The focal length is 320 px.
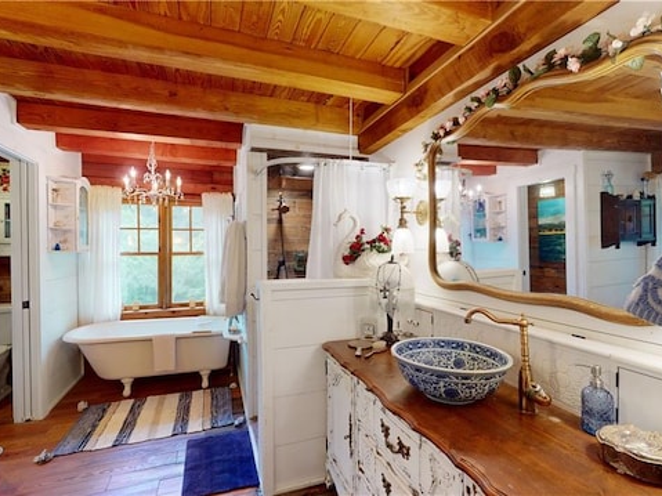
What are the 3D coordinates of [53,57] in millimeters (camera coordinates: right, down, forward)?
(-1549, -1060, 1759)

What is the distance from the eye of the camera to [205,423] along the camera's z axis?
258 centimetres

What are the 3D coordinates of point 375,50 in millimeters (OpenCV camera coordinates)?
(227, -1034, 1705)

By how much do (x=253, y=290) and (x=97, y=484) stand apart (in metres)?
1.47

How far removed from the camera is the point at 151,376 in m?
3.24

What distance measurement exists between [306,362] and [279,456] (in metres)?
0.54

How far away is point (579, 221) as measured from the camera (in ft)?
4.06

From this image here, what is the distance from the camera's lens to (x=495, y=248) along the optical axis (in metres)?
1.57

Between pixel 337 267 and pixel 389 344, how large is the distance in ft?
2.22

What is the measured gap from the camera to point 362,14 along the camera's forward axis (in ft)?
4.06

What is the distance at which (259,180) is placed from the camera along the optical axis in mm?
2428

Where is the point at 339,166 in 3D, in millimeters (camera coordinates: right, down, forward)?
(53, -571, 2278)

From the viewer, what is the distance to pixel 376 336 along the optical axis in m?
1.89

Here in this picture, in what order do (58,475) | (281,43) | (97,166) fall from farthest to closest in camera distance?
(97,166) → (58,475) → (281,43)

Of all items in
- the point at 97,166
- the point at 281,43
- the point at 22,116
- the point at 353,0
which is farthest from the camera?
the point at 97,166

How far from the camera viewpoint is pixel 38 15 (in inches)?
50.3

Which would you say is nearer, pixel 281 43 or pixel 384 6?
pixel 384 6

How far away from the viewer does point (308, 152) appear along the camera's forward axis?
2502 millimetres

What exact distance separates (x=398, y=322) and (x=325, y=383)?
0.55 m

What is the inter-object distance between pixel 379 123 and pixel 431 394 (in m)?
1.79

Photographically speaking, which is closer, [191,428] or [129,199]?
[191,428]

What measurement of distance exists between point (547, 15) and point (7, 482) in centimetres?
358

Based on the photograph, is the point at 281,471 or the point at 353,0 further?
the point at 281,471
